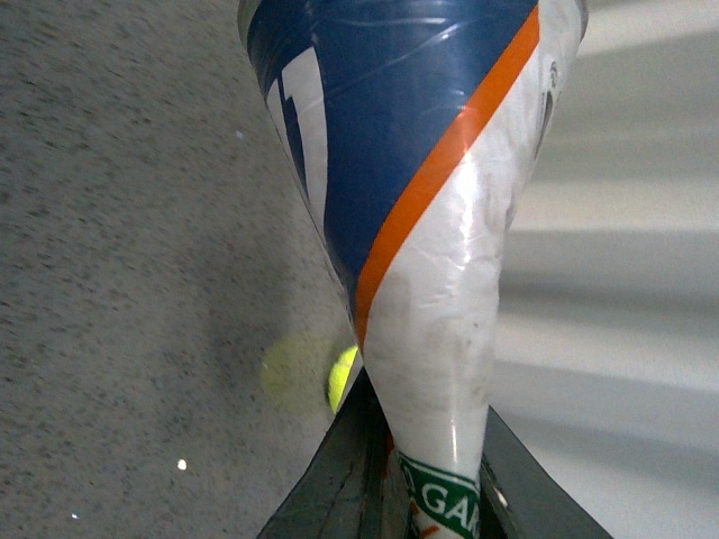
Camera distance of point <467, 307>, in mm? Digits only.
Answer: 60
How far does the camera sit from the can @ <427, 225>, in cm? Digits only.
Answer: 6.0
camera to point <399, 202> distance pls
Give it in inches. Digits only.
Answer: 2.4
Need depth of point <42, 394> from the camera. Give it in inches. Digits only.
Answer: 6.7
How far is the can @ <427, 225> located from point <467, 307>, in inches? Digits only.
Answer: 0.5
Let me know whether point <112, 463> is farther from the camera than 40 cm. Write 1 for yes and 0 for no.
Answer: 0
